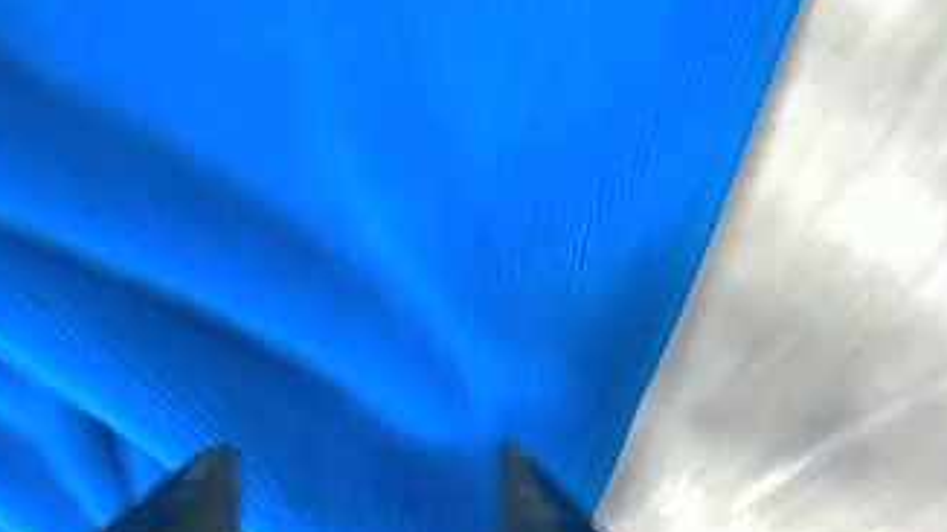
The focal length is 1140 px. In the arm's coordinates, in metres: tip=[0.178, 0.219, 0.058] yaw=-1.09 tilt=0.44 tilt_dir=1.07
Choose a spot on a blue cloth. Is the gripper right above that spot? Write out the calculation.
Blue cloth: pixel (27, 71)
Going straight down, the gripper lands at: (453, 296)
Error right in the picture ≈ -0.075 m
Error up in the picture ≈ 0.033 m
Picture right, in the arm's axes = (cos(yaw), sin(yaw)) = (cos(-1.09), sin(-1.09)) = (0.462, -0.887)
Picture up, in the arm's axes = (-sin(yaw), cos(yaw)) = (0.887, 0.462)
Move = error right × picture right + error up × picture up = -0.075 × (0.462, -0.887) + 0.033 × (0.887, 0.462) = (-0.005, 0.082) m
Target = tip + move = (0.178, 0.219) + (-0.005, 0.082) = (0.173, 0.301) m
Distance to move = √((-0.005)² + 0.082²) = 0.082 m
Lined up (within 0.02 m)? 0.082 ≥ 0.02, so no
